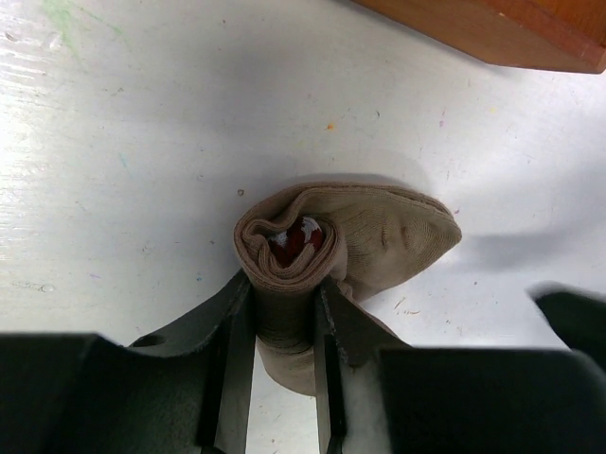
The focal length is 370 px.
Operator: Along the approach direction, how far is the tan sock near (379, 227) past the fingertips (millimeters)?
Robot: 27mm ahead.
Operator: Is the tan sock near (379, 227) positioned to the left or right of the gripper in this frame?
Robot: The answer is right.
